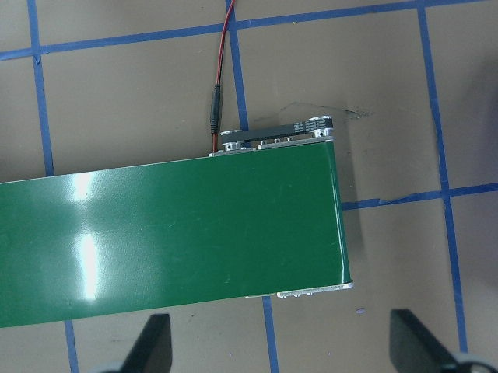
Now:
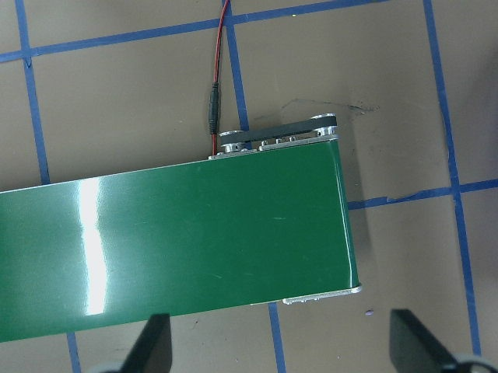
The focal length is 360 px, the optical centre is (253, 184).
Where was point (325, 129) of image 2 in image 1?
[322, 130]
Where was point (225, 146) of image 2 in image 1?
[225, 145]
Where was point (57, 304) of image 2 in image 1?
[58, 292]
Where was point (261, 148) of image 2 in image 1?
[259, 147]
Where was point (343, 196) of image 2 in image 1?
[337, 195]
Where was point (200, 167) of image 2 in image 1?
[200, 163]
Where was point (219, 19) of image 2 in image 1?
[223, 24]
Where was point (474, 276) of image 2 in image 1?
[462, 277]
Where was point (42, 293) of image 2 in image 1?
[44, 281]
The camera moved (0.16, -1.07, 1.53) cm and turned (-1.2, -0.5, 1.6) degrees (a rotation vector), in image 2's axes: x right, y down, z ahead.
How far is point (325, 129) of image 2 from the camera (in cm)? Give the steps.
Match in image 1: (322, 130)
Lens distortion: small
With the camera's turn undone = (322, 130) rotated by (1.2, 0.5, -1.6) degrees = (324, 120)
Disparity in y = 120 − 129 = -9 px, too small to triangulate
Estimated depth ≈ 36.3 cm
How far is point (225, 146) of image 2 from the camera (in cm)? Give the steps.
Match in image 1: (225, 145)
Lens distortion: small
With the camera's turn undone = (225, 145) rotated by (1.2, 0.5, -1.6) degrees = (227, 138)
Disparity in y = 138 − 146 = -8 px, too small to triangulate
Estimated depth ≈ 39.5 cm
